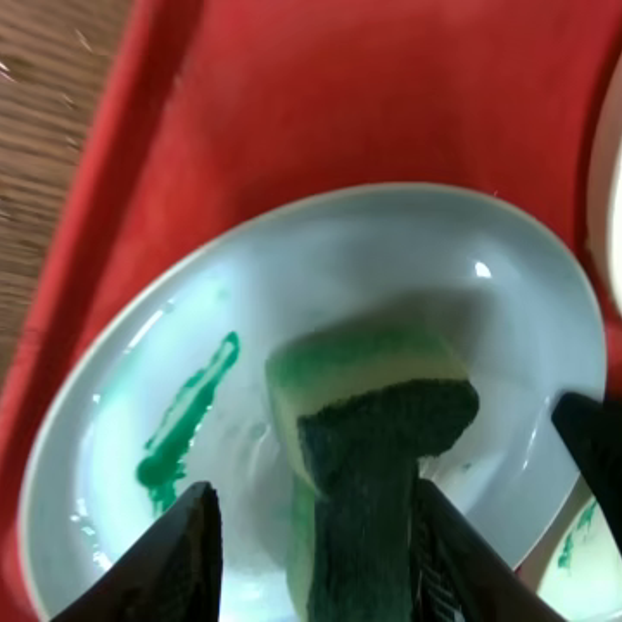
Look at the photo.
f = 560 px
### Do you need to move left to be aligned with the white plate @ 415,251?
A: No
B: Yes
A

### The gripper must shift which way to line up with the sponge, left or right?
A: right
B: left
A

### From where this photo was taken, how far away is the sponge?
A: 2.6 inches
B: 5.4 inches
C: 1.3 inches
B

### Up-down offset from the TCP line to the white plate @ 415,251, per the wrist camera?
Up by 0.7 inches.

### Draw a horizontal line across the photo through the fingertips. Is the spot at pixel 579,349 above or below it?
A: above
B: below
A

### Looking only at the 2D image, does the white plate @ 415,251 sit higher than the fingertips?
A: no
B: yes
B

